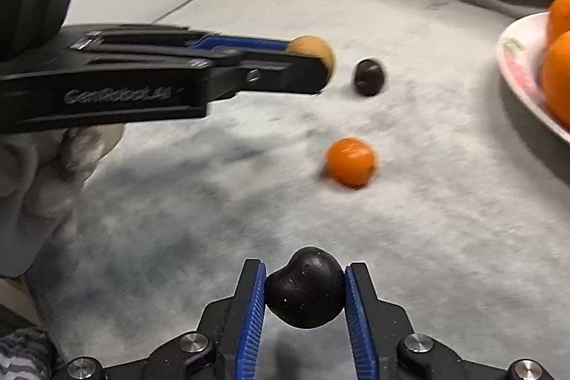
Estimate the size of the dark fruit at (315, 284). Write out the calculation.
Real size ≈ 2.7 cm
Edge pixels: (278, 317), (339, 264)
Size in the image = √((339 − 278)² + (317 − 264)²) = 81 px
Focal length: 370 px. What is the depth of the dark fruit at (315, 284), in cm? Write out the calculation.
Distance = focal length × real size / size in the image = 370 × 2.7 / 81 = 12.3 cm
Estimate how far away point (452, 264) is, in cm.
15.5
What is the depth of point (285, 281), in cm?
11.6
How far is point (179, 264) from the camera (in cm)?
18.5
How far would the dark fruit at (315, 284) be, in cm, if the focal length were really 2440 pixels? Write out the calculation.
Distance = focal length × real size / size in the image = 2440 × 2.7 / 81 = 81.3 cm
